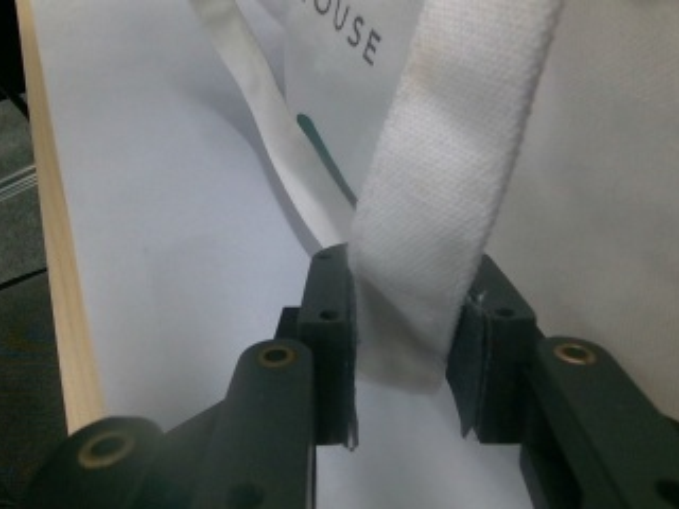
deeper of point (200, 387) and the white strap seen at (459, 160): point (200, 387)
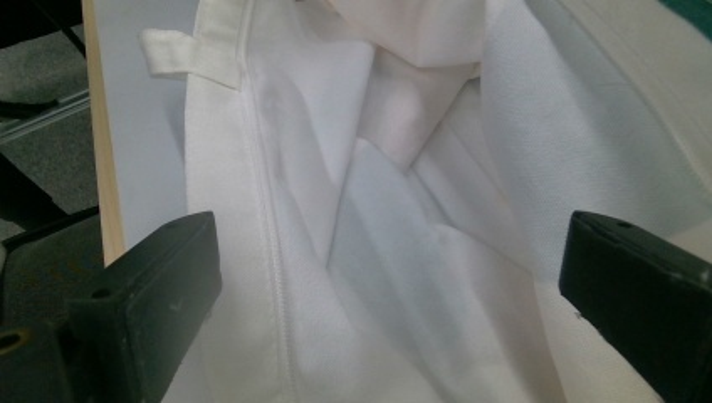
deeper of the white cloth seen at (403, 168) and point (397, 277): the white cloth seen at (403, 168)
